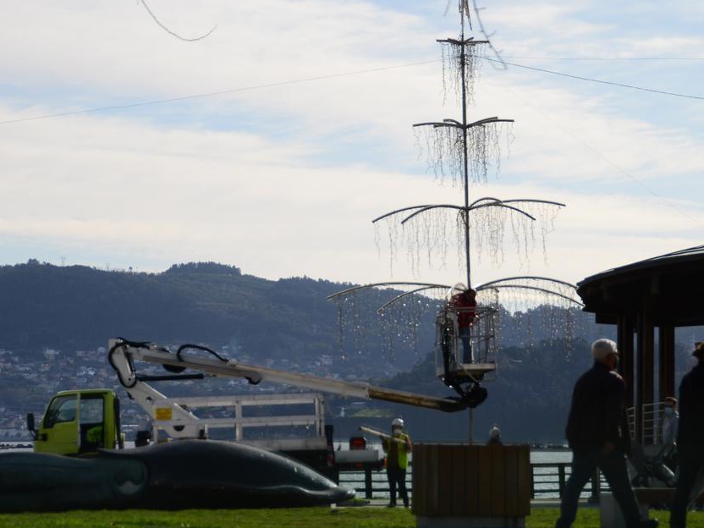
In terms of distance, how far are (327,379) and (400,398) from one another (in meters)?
1.73

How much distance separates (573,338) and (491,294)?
10.2 feet

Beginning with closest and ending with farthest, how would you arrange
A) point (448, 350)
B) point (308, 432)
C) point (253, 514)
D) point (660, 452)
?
point (253, 514)
point (660, 452)
point (448, 350)
point (308, 432)

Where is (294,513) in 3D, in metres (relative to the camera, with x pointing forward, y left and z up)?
(19.48, 0.76, -3.30)

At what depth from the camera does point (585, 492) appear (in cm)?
3260

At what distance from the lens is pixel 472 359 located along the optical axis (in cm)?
2807

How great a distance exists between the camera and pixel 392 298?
3026cm

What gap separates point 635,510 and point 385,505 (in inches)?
493

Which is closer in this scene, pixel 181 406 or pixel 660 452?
pixel 660 452

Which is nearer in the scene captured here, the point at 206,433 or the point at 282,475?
the point at 282,475

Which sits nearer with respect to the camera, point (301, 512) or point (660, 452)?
point (301, 512)

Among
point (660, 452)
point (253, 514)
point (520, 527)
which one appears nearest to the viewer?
point (520, 527)

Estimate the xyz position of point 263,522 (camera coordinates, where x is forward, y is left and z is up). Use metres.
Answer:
(16.92, 1.02, -2.97)

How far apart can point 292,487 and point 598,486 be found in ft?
26.9

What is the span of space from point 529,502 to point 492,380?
13.9 m

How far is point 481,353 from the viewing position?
28.3 m

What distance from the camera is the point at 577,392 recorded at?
12408mm

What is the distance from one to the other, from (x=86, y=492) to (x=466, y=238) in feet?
40.4

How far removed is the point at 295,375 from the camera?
107 feet

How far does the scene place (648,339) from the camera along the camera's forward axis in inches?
1284

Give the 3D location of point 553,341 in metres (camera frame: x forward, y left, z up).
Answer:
(32.66, -4.50, -1.73)

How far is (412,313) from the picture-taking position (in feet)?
99.0

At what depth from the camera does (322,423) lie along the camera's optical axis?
32.8 m
